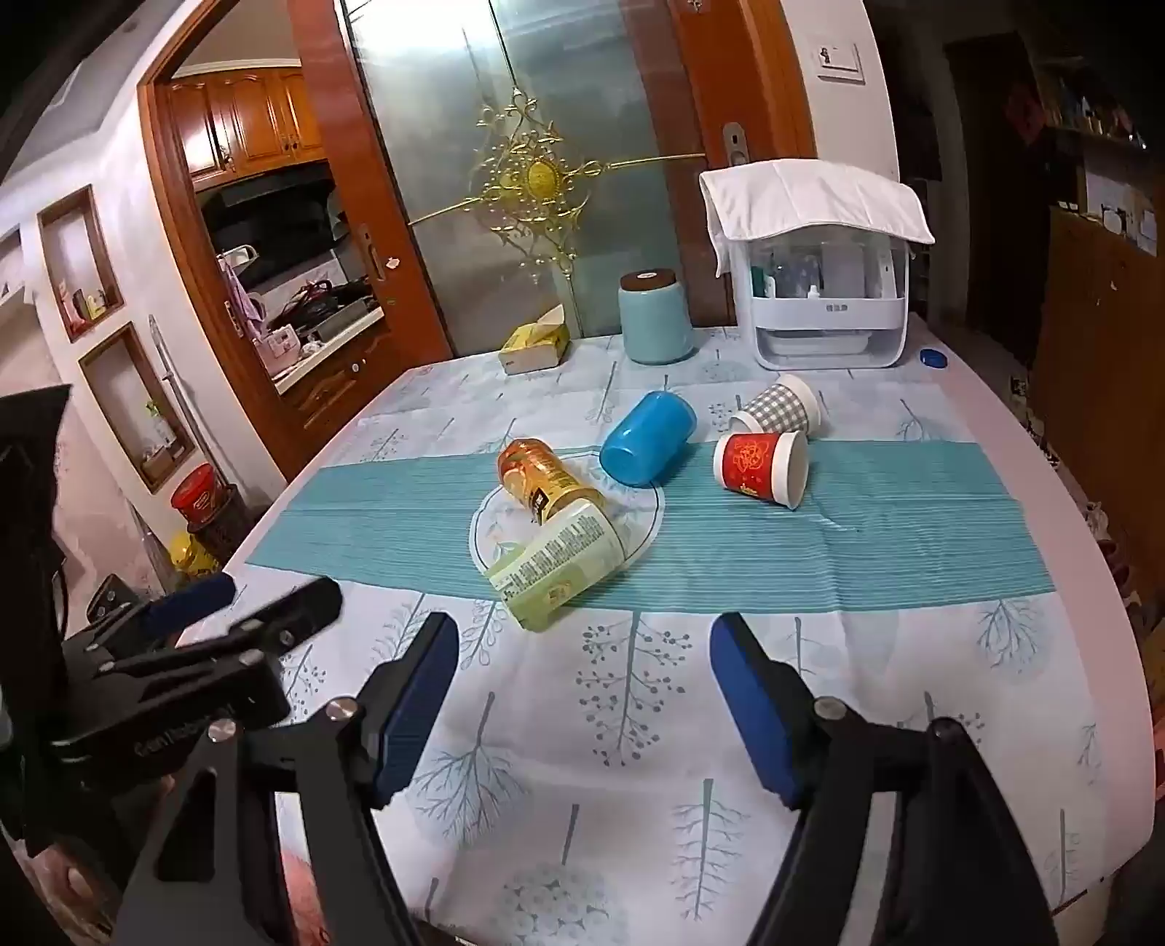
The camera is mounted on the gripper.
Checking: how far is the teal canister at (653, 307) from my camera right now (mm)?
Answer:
Its depth is about 600 millimeters.
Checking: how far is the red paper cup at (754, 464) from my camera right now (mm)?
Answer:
Its depth is about 368 millimeters.
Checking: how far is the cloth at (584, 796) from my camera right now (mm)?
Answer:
Its depth is about 239 millimeters.
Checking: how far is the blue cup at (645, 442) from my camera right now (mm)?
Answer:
Its depth is about 428 millimeters.
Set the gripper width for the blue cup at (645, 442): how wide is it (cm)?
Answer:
Probably around 6.4 centimeters.
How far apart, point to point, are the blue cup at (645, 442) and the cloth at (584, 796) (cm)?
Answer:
~31.5 centimeters
